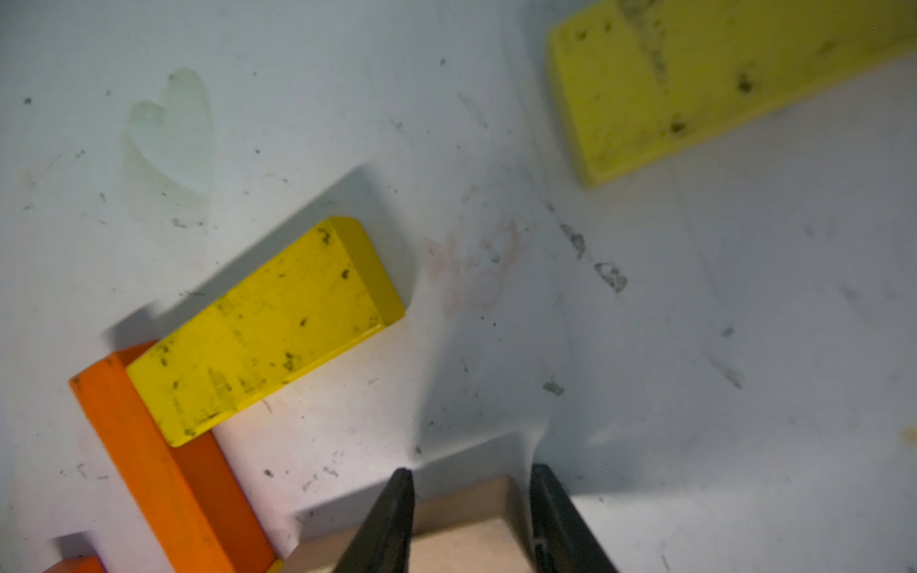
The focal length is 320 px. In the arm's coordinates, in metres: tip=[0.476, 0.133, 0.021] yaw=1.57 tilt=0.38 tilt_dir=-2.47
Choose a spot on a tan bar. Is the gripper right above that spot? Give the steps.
Tan bar: pixel (461, 526)
Going straight down, the gripper lands at: (468, 468)
Error right in the picture: about 0.001 m
Error up in the picture: about -0.006 m
Picture right, in the arm's axes = (cos(yaw), sin(yaw)) = (cos(1.57), sin(1.57)) = (0.001, 1.000)
Picture up, in the arm's axes = (-sin(yaw), cos(yaw)) = (-1.000, 0.001)
Move = error right * picture right + error up * picture up = 0.001 * (0.001, 1.000) + (-0.006) * (-1.000, 0.001) = (0.006, 0.001) m
Target = tip + move = (0.476, 0.133) + (0.006, 0.001) = (0.482, 0.134) m
Length of the move = sqrt(0.006^2 + 0.001^2) = 0.006 m
Lined up (within 0.02 m)? 0.006 < 0.02, so yes
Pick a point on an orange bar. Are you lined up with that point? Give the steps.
Orange bar: pixel (164, 461)
Going straight down, the gripper lands at: (468, 468)
Error right in the picture: about -0.102 m
Error up in the picture: about -0.004 m
Picture right, in the arm's axes = (cos(yaw), sin(yaw)) = (cos(1.57), sin(1.57)) = (0.001, 1.000)
Picture up, in the arm's axes = (-sin(yaw), cos(yaw)) = (-1.000, 0.001)
Move = error right * picture right + error up * picture up = -0.102 * (0.001, 1.000) + (-0.004) * (-1.000, 0.001) = (0.004, -0.102) m
Target = tip + move = (0.476, 0.133) + (0.004, -0.102) = (0.480, 0.031) m
Length of the move = sqrt(0.004^2 + (-0.102)^2) = 0.102 m
Lined up (within 0.02 m)? 0.102 >= 0.02, so no
